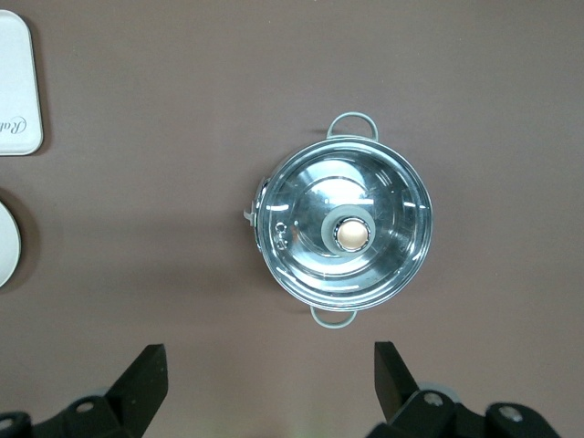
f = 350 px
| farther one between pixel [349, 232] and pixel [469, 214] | Pixel [469, 214]. |
